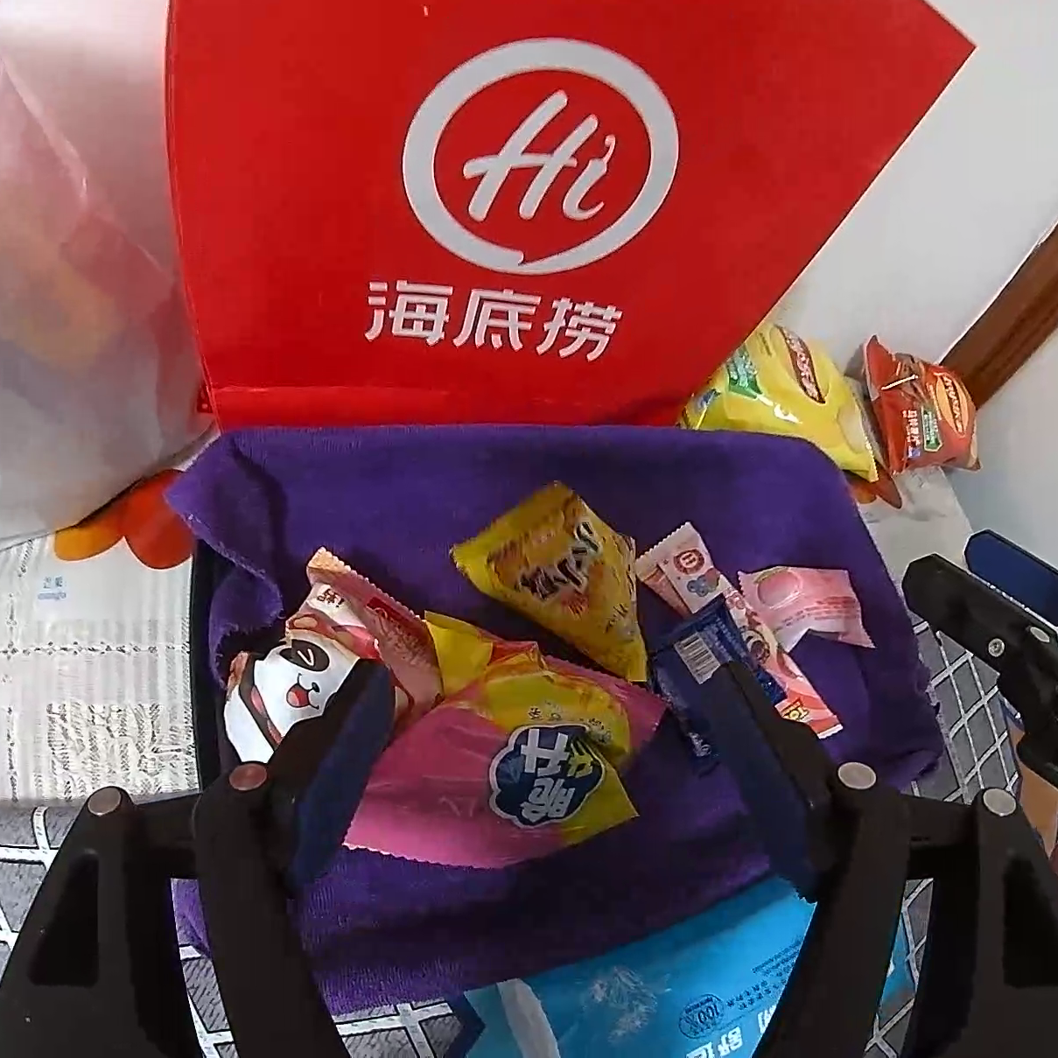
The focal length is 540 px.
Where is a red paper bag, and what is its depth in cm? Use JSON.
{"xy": [518, 184], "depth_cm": 13.8}
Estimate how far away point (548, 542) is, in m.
0.191
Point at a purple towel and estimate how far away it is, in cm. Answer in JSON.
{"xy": [474, 481], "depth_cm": 24.0}
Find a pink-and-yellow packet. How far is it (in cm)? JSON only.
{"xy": [536, 761], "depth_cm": 13.4}
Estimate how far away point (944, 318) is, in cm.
42.3
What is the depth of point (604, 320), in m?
0.195
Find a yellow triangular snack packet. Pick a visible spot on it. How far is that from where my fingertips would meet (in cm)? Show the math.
Where the fingertips would meet: pixel (549, 668), depth ≈ 13.1 cm
Yellow triangular snack packet: pixel (562, 586), depth ≈ 19.6 cm
Forward = object depth − fingertip depth = 19.6 − 13.1 = 6.5 cm
Right of the fingertips ≈ 0.4 cm
Down from the fingertips ≈ -1.4 cm
Total distance = √(forward² + right² + down²) = √(6.5² + 0.4² + (-1.4)²) = 6.7 cm
